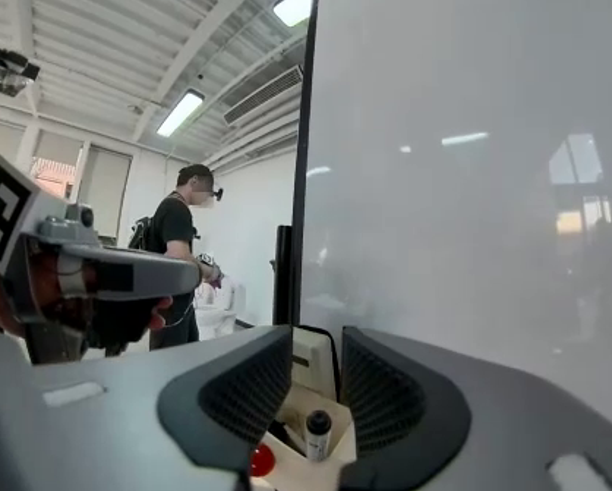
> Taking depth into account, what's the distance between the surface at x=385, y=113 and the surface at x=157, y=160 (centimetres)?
488.0 cm
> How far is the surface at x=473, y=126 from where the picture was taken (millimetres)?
164 mm
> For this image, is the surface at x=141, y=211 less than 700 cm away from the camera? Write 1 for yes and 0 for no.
1
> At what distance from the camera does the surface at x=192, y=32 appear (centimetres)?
137.6 cm
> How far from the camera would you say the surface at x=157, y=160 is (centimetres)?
373.2 cm
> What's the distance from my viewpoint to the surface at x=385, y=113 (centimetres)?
22.4 cm
